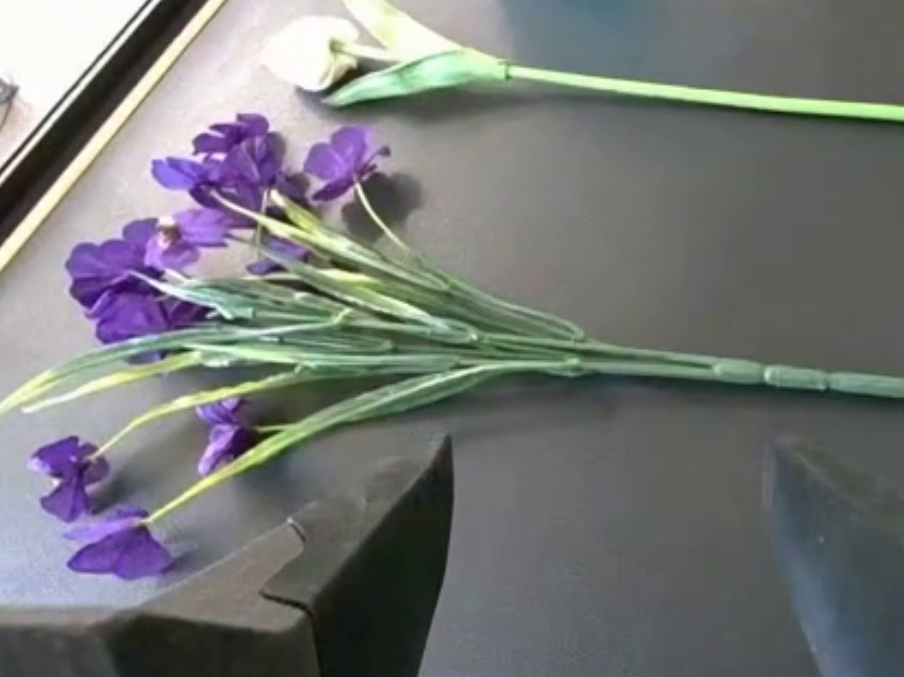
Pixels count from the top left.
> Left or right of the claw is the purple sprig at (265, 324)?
left
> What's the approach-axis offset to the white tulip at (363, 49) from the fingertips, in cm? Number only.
25.1
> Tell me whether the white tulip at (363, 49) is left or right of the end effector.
left
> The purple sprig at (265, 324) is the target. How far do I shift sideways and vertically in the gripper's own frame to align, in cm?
11.6 left, then 2.4 down
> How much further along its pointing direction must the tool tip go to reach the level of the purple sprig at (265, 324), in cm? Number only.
14.9
